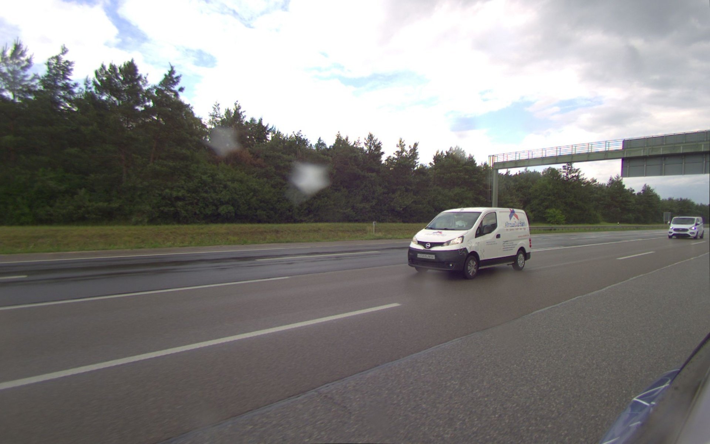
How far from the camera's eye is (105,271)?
9792 mm

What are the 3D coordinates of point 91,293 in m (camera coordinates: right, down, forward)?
(-5.02, 1.41, 7.10)

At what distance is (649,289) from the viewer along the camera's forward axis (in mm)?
7857

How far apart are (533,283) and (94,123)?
86.8 feet

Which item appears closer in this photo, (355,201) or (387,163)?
(355,201)

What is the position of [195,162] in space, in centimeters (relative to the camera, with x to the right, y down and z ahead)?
(-1181, -401, 2792)

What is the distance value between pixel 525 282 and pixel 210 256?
1045 cm

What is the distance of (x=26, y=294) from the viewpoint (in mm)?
6897

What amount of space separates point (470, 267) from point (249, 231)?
19023 millimetres

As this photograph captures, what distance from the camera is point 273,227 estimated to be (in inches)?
1056

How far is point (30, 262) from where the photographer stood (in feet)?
37.6

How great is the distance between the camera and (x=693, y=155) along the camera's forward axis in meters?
31.8

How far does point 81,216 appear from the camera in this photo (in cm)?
2246

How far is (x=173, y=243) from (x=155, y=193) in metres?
5.30

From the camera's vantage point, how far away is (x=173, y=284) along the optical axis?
26.4 feet

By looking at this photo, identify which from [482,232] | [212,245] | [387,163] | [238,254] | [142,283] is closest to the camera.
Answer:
[142,283]

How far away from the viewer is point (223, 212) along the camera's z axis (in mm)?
26405

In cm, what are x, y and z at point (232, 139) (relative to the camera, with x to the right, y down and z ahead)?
(-1275, -814, 3963)

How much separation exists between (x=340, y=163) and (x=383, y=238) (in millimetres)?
14742

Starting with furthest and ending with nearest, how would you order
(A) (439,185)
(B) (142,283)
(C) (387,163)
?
1. (A) (439,185)
2. (C) (387,163)
3. (B) (142,283)

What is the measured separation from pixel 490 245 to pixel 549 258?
600 cm

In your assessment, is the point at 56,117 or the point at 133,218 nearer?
the point at 133,218

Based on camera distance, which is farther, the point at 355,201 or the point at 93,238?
the point at 355,201
